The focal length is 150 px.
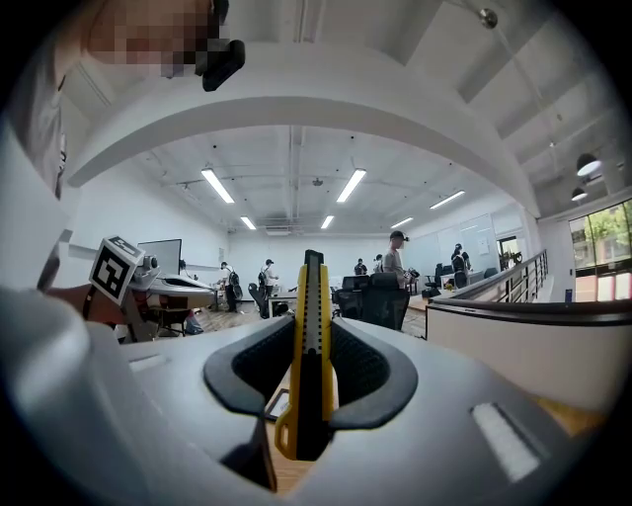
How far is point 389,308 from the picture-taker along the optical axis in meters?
1.29

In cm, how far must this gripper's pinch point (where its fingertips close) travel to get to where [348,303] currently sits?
175.5

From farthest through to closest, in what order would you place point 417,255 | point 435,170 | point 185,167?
point 417,255
point 435,170
point 185,167

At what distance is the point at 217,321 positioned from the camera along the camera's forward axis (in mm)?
3341

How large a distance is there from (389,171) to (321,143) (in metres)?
2.11

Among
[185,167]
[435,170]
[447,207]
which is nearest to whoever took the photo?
[185,167]

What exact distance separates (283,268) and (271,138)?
4.71 m

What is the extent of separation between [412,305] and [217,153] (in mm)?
4067

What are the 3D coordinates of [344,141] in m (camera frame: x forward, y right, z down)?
(2.644, 0.594, -2.218)

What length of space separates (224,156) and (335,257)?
16.690ft

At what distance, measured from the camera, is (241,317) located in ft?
12.52

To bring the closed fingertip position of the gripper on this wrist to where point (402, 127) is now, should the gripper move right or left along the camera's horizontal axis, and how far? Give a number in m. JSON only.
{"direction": "right", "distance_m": 0.642}

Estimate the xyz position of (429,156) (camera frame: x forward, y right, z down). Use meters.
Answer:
(2.823, 2.834, -2.326)

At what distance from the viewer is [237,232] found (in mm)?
6125

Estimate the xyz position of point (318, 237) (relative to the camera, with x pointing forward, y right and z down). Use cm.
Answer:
(626.0, 14.0, -52.4)

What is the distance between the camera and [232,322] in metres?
3.36

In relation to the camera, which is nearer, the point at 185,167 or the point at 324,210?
the point at 185,167

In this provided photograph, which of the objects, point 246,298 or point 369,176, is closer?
point 369,176

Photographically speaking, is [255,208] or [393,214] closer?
[255,208]

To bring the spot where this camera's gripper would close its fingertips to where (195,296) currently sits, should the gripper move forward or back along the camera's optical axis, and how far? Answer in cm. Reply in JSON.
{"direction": "forward", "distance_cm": 8.5}

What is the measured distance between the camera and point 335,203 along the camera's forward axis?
5231 millimetres

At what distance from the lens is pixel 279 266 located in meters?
6.06

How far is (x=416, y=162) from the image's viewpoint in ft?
10.19

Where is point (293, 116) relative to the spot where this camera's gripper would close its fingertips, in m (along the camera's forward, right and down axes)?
(0.646, -0.128, -0.899)

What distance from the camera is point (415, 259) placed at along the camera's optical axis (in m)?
5.81

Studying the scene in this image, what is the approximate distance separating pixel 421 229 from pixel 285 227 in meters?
5.69

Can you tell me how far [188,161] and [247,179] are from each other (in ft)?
4.67
